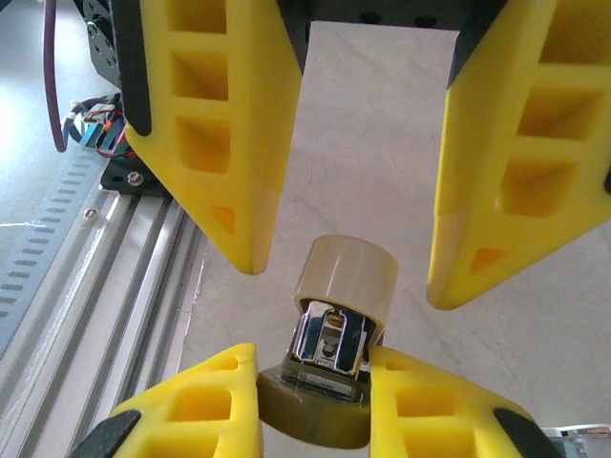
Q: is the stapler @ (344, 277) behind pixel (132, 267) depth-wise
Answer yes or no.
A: no
